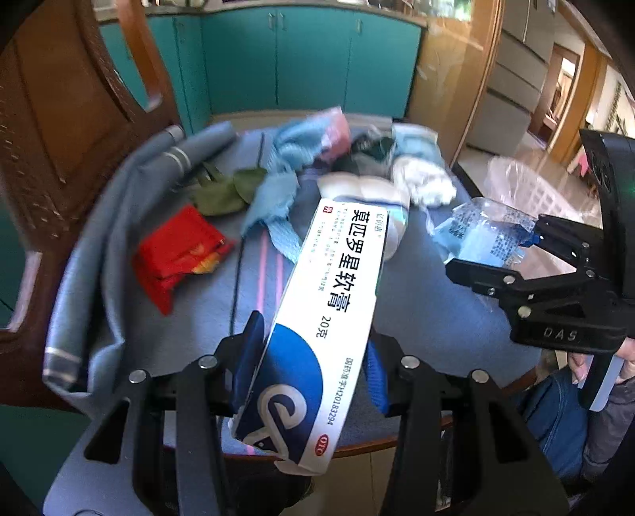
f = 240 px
does the spot at (366, 212) sit closer to the lens than the spot at (328, 54) does

yep

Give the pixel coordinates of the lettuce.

I can't find the lettuce in this picture.

What's the camera depth reading for the spot at (513, 200) in centimetres?

It's roughly 20.2 centimetres from the lens.

Give a pixel on the box, and its distance along the optical axis in centimetres.

(322, 301), 10.5 centimetres

